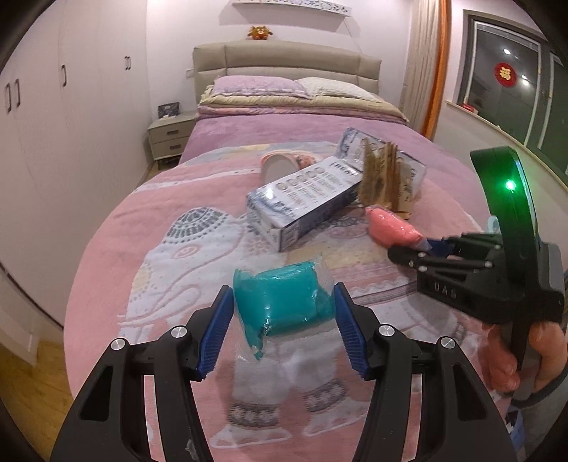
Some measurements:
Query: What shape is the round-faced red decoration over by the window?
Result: It is round, like a disc.
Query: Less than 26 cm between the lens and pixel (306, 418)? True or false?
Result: true
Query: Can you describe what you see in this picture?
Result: A bed with a pink patterned cover has several packets and other items lying on it, with a teal packet between two dark gripper fingers in front and a person's hand holding a similar black gripper on the right.
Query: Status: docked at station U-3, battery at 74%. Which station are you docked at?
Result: Station U-3.
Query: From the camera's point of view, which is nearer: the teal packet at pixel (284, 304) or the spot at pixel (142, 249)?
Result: teal packet
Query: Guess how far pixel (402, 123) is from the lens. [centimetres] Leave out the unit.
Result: 157.0
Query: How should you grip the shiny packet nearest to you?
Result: Gently, without crushing or tearing it.
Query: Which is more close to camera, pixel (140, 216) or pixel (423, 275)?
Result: pixel (423, 275)
